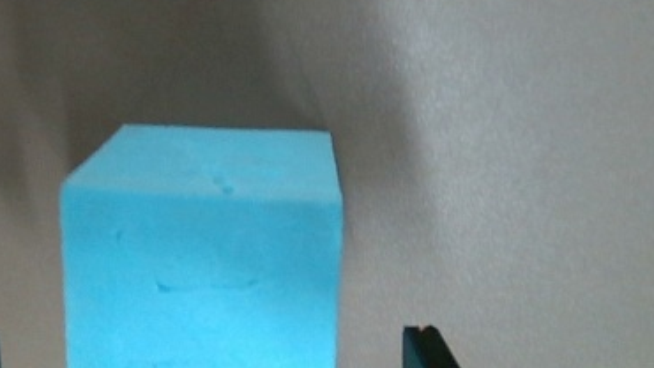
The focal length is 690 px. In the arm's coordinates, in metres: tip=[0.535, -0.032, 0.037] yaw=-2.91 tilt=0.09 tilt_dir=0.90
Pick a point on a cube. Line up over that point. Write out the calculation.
Cube: at (202, 232)
Going straight down, the gripper lands at: (202, 338)
Error right in the picture ≈ 0.002 m
Error up in the picture ≈ 0.033 m
Picture right, in the arm's axes = (cos(yaw), sin(yaw)) = (cos(-2.91), sin(-2.91)) = (-0.973, -0.230)
Picture up, in the arm's axes = (-sin(yaw), cos(yaw)) = (0.230, -0.973)
Move = error right · picture right + error up · picture up = 0.002 · (-0.973, -0.230) + 0.033 · (0.230, -0.973) = (0.006, -0.033) m
New position = tip + move = (0.535, -0.032) + (0.006, -0.033) = (0.541, -0.065) m
Distance to move = √(0.006² + (-0.033)²) = 0.034 m
Lined up before moving (within 0.02 m)? 0.034 ≥ 0.02, so no
